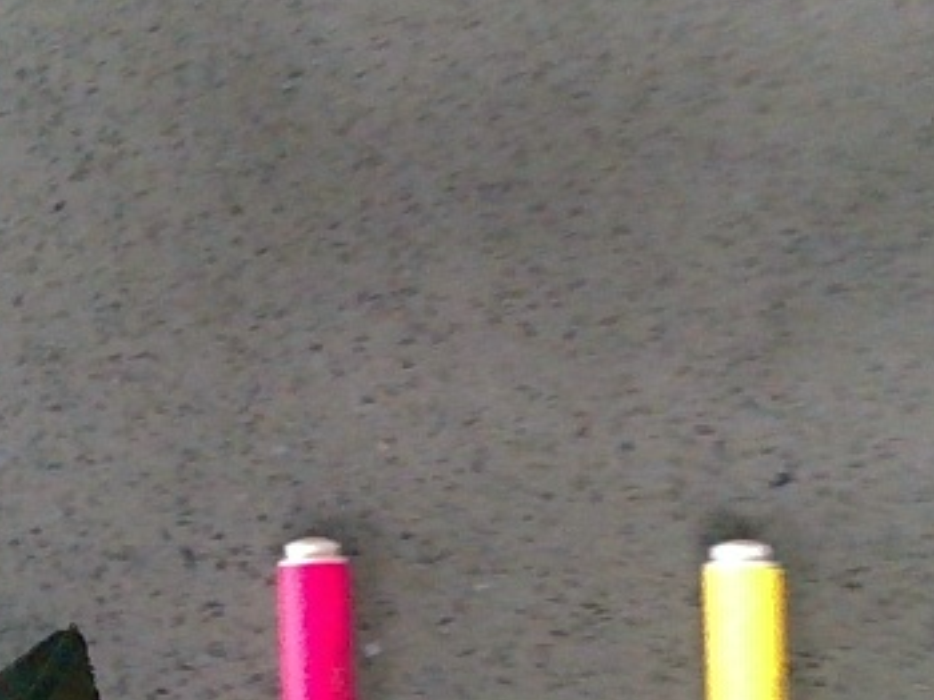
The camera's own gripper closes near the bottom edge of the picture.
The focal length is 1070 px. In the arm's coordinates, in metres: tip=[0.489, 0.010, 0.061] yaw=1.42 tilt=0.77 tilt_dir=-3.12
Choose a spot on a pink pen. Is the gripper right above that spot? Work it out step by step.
Pink pen: pixel (313, 583)
Spot straight below the gripper: (563, 675)
Error right in the picture ≈ -0.057 m
Error up in the picture ≈ 0.020 m
Picture right, in the arm's axes = (cos(yaw), sin(yaw)) = (cos(1.42), sin(1.42)) = (0.150, 0.989)
Picture up, in the arm's axes = (-sin(yaw), cos(yaw)) = (-0.989, 0.150)
Move = error right × picture right + error up × picture up = -0.057 × (0.150, 0.989) + 0.020 × (-0.989, 0.150) = (-0.028, -0.053) m
Goal = tip + move = (0.489, 0.010) + (-0.028, -0.053) = (0.461, -0.043) m
Distance to move = √((-0.028)² + (-0.053)²) = 0.060 m
Lined up (within 0.02 m)? 0.060 ≥ 0.02, so no
